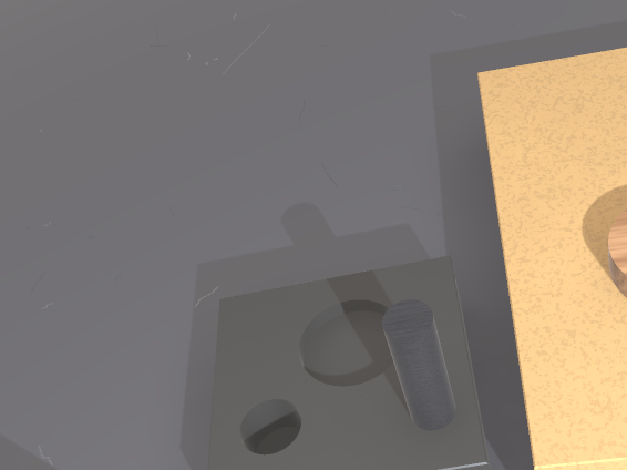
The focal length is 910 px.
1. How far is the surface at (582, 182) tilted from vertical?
Approx. 90 degrees
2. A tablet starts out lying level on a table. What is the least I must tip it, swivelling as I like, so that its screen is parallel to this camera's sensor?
Approx. 47 degrees
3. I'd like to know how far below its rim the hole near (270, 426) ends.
Approx. 1.7cm
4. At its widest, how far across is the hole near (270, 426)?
Approx. 2.1cm
